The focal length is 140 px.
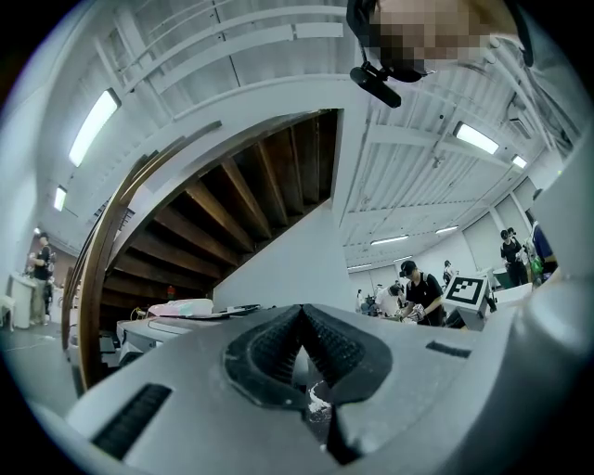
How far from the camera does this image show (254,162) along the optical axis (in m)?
0.957

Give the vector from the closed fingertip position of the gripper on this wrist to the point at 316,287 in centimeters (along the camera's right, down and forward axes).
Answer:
(21.5, 56.3, 150.3)

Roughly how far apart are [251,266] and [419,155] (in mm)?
2829

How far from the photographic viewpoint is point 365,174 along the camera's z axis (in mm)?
1821

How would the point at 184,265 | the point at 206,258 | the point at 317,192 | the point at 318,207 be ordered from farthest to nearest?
the point at 318,207
the point at 317,192
the point at 206,258
the point at 184,265

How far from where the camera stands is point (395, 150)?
1.434 meters

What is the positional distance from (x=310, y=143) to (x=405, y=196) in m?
2.306

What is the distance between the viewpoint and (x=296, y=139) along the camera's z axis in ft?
3.629

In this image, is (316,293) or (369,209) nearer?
(316,293)

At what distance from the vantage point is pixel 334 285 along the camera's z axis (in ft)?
5.332

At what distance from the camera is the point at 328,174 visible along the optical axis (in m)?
1.704

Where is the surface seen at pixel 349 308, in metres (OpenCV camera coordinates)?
(0.609, 0.870, 1.511)

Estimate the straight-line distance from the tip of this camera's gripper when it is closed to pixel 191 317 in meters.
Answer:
0.632

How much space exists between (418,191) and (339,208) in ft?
5.840

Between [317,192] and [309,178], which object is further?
[317,192]

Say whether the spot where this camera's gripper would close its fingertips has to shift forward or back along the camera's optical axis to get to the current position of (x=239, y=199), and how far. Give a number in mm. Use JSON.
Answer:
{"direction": "forward", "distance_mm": 962}

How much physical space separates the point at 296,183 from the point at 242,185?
57.6cm

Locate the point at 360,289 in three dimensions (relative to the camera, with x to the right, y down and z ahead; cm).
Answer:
(257.5, 224.8, 531.8)

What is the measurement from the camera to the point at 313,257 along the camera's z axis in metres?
1.758

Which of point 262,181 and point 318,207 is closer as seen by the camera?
point 262,181

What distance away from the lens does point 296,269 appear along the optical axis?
5.570 feet

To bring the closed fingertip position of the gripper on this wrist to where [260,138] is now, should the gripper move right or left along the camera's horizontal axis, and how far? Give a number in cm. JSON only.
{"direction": "left", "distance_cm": 25.5}

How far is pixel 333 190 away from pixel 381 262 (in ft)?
14.377

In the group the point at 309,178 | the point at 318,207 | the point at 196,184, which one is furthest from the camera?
the point at 318,207

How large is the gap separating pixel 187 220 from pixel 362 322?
125.4 centimetres

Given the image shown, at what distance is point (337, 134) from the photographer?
115.8cm

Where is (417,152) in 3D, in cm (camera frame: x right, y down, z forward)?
(166.2, -116.8, 143.7)
